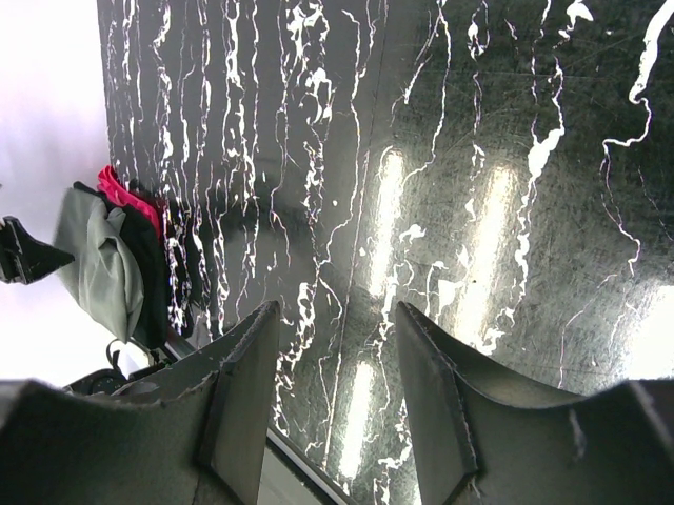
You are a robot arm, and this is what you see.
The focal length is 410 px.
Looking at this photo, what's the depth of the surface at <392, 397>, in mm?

347

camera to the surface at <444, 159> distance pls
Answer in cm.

27.2

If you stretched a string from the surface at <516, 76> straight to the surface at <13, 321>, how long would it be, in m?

0.903

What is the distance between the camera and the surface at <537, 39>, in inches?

8.7

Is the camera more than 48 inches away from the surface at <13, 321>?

No.

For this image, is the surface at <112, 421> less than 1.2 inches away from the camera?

No.

